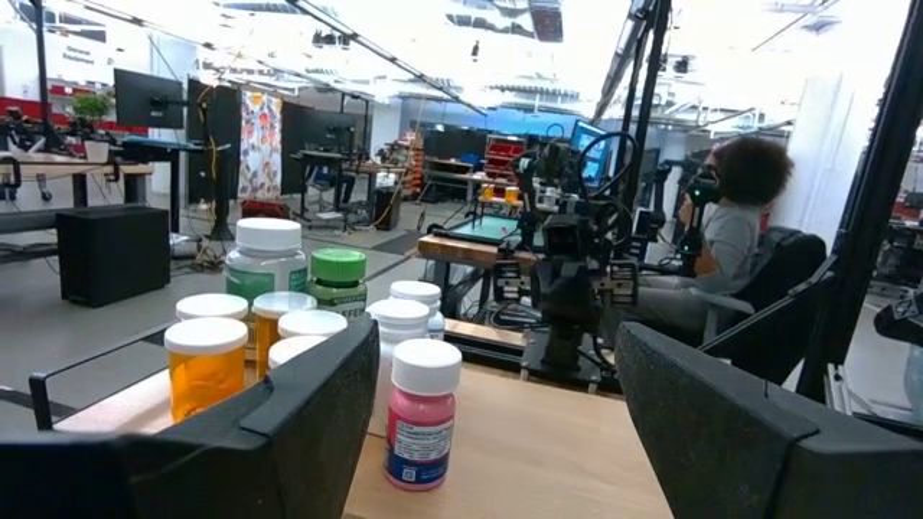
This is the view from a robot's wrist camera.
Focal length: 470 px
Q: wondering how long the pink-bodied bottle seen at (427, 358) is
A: It comes to about 3.4 inches.
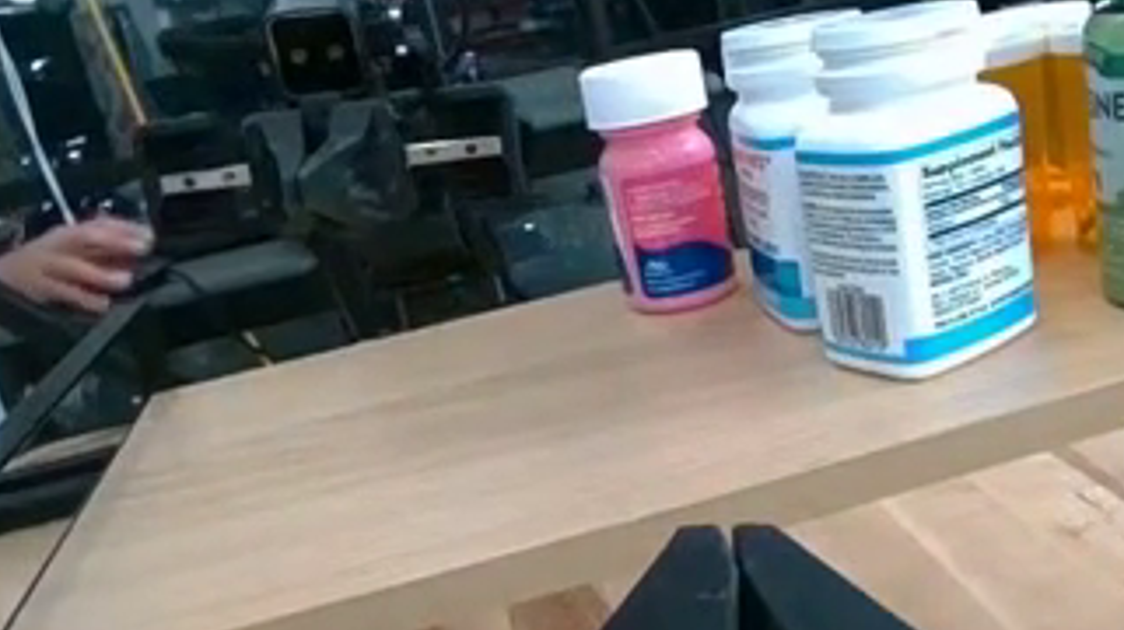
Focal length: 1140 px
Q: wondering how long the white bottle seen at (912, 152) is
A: It comes to about 3.3 inches.
